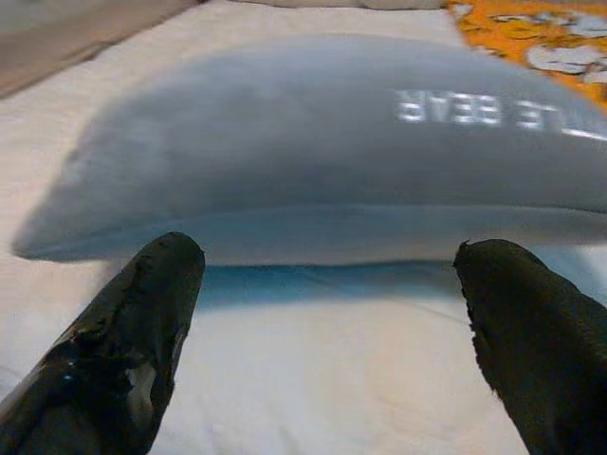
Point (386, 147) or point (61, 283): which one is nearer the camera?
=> Looks like point (386, 147).
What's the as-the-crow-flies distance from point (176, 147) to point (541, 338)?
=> Close to 20.0 cm.
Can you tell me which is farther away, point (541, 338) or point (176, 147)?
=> Point (176, 147), I'd say.
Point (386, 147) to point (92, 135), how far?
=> roughly 17.4 cm
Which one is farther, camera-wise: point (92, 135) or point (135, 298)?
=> Point (92, 135) is the farther one.
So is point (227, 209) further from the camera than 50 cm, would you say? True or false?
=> False.
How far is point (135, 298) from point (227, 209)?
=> Looks like 15.9 cm.
